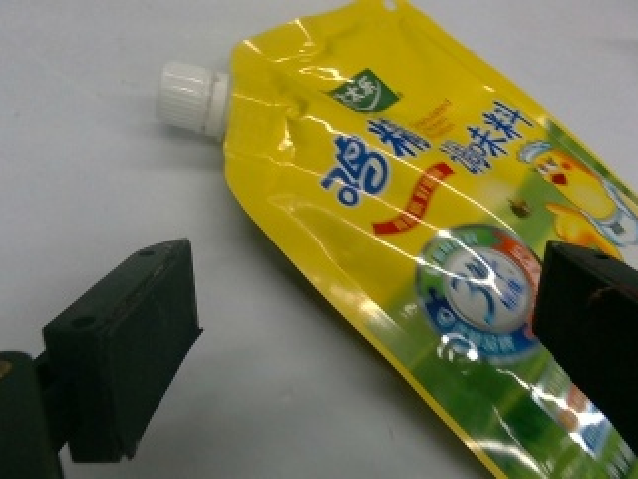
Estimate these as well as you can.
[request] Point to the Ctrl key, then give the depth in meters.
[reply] No Ctrl key in view, so I can't say.
[request] Out of pixel (369, 238) and pixel (559, 66), which is closer in? Answer in a sentence.
[reply] Pixel (369, 238) is closest.
[request] Does this frame include the pouch? Answer yes or no.
[reply] yes
